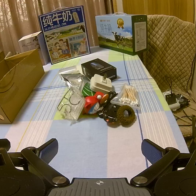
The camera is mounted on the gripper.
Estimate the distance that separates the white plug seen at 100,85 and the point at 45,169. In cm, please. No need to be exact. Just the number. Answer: 34
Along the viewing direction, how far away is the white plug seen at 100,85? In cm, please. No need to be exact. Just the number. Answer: 39
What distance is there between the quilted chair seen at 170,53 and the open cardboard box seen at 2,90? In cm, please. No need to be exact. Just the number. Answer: 90
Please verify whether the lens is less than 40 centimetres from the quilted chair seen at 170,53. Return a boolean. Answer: False
